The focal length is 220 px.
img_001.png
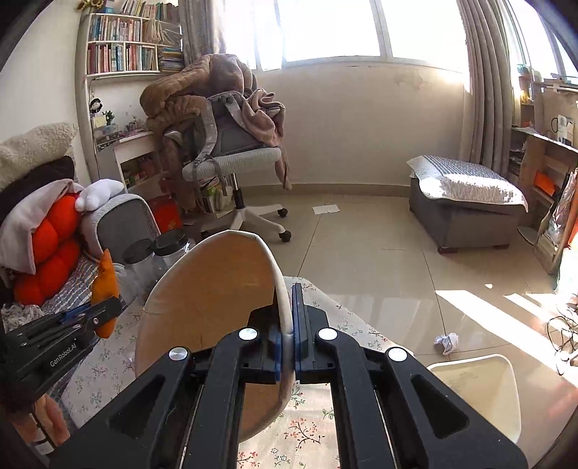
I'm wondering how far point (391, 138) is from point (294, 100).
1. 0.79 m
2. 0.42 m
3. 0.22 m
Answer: 1
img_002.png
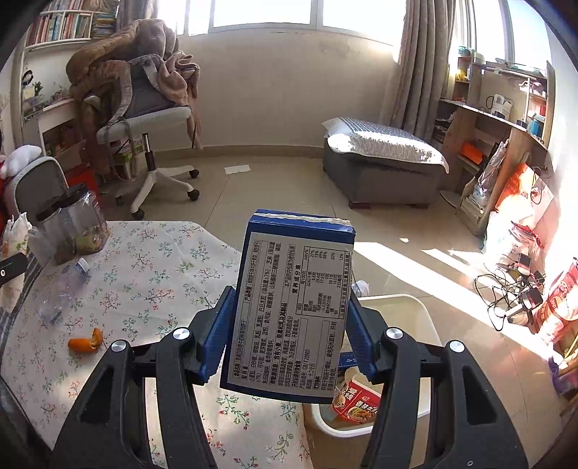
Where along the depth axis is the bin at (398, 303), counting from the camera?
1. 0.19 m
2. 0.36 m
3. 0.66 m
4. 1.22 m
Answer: 2
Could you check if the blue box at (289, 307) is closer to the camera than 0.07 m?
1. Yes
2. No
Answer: 2
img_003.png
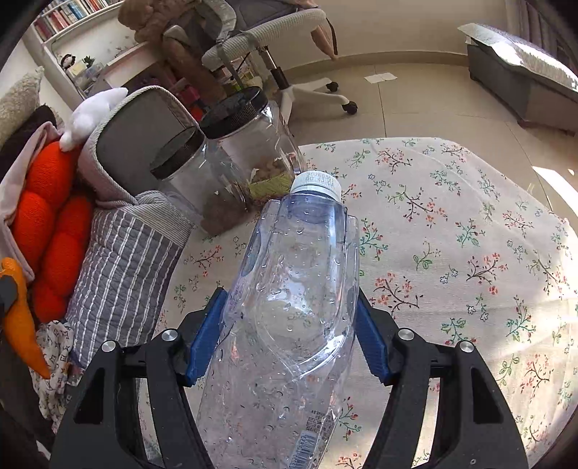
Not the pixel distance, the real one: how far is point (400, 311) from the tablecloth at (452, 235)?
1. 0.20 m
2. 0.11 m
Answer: 2
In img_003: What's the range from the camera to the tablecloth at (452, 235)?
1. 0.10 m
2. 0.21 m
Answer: 2
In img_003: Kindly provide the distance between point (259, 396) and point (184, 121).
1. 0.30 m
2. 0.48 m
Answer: 2
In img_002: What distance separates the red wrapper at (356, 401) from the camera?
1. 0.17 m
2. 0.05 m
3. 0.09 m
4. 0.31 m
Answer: 4
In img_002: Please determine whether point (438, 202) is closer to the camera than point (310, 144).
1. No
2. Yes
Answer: 2
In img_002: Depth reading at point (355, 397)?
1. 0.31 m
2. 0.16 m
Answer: 1
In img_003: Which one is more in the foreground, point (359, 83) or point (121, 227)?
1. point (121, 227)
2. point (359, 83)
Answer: 1
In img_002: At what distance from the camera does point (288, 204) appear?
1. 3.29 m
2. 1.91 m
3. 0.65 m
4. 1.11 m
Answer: 4
